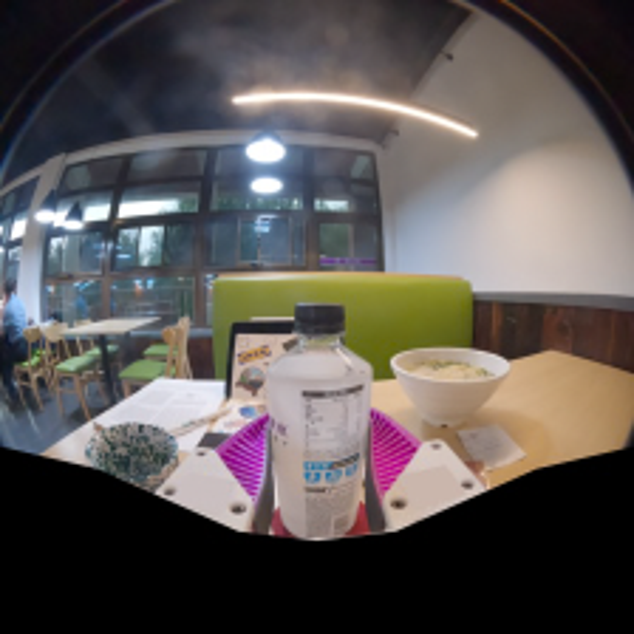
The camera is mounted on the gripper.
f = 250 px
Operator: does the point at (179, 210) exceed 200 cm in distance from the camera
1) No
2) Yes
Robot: 2
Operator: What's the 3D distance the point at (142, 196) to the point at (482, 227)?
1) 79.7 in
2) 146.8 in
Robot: 2
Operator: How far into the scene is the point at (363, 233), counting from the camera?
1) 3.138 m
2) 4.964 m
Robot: 1
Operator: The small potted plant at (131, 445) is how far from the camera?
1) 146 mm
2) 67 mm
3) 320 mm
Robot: 1
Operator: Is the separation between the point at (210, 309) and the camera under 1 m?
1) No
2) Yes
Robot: 1
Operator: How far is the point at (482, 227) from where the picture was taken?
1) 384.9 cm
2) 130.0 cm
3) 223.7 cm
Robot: 2
